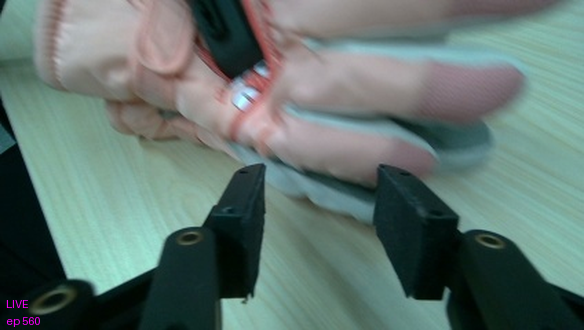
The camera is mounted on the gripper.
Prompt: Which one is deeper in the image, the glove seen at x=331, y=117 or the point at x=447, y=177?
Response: The point at x=447, y=177

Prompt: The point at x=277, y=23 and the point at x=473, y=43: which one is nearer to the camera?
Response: The point at x=277, y=23

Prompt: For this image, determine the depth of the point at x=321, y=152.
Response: 12.4 cm

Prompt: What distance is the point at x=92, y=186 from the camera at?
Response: 18.4 cm

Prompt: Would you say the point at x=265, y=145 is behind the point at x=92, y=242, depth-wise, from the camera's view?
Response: No

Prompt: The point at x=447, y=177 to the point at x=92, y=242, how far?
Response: 19.7 cm

